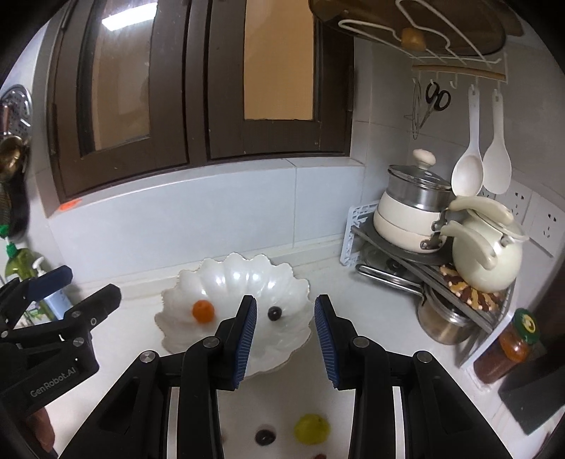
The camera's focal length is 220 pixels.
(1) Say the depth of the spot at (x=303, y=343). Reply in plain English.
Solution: Along the camera's viewing axis, the spot at (x=303, y=343) is 29cm out.
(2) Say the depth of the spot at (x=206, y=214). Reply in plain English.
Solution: Along the camera's viewing axis, the spot at (x=206, y=214) is 42cm out.
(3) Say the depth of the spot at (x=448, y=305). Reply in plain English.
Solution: Along the camera's viewing axis, the spot at (x=448, y=305) is 30cm out.
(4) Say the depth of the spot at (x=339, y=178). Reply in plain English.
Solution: Along the camera's viewing axis, the spot at (x=339, y=178) is 49cm out.
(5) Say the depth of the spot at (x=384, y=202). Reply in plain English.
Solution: Along the camera's viewing axis, the spot at (x=384, y=202) is 41cm out.
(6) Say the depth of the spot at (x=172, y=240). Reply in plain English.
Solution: Along the camera's viewing axis, the spot at (x=172, y=240) is 42cm out.
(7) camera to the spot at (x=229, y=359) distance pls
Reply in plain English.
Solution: The spot at (x=229, y=359) appears at a camera distance of 7cm.
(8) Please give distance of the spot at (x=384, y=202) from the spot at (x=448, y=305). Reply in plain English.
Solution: Measured in 3D, the distance from the spot at (x=384, y=202) to the spot at (x=448, y=305) is 24cm.
